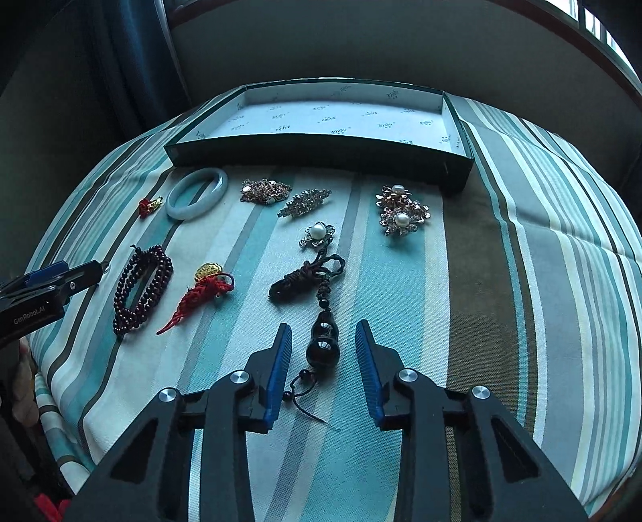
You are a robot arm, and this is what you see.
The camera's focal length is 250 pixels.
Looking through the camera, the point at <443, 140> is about 0.24 meters away.
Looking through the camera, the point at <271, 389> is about 0.08 meters away.
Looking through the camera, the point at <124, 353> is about 0.13 meters away.
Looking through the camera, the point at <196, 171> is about 0.22 meters away.
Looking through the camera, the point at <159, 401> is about 0.06 meters away.
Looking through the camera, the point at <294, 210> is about 0.18 meters away.
